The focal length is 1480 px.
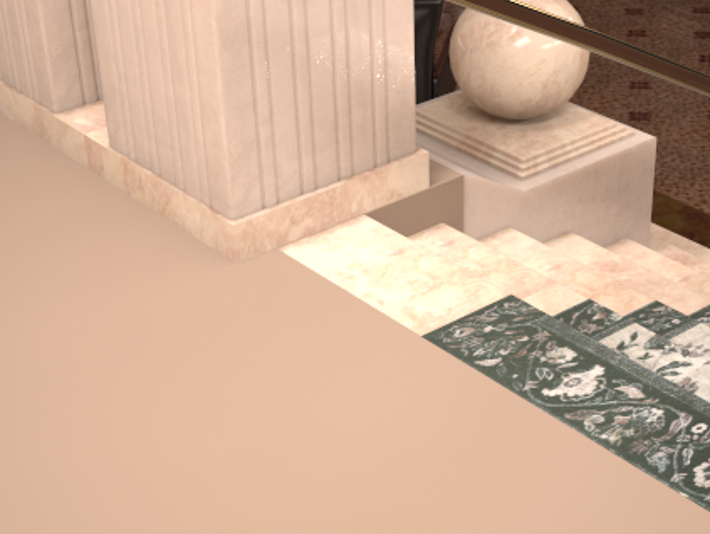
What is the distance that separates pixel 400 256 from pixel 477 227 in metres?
0.67

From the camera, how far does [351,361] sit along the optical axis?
3.84 meters

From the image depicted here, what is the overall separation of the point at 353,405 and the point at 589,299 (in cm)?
100

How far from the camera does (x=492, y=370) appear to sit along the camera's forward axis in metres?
3.78

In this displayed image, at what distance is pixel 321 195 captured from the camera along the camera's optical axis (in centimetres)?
443

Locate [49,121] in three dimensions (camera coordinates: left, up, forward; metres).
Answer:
(1.03, 0.49, 5.05)

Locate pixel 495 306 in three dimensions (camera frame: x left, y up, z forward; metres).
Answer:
(-0.39, -0.11, 4.05)

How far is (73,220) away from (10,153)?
586 millimetres

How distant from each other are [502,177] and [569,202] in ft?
0.88

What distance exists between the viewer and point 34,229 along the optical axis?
4.56 m

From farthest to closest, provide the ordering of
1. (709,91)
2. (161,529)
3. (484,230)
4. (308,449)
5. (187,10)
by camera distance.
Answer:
(484,230)
(709,91)
(187,10)
(308,449)
(161,529)

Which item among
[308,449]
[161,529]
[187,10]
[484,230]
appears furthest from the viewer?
[484,230]

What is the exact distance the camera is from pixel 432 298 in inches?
162

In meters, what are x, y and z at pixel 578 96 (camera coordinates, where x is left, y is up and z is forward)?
(-1.18, 0.89, 7.78)

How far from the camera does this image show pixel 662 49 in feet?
27.3

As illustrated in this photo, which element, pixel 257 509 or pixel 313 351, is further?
pixel 313 351

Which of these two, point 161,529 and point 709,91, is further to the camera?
point 709,91

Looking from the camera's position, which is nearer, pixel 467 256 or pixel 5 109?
pixel 467 256

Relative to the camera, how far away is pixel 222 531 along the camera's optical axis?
128 inches

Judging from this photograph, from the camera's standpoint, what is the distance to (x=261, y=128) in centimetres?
423

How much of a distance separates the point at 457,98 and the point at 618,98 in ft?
7.76

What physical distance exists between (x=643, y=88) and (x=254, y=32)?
419 centimetres

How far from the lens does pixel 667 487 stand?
3.32 metres
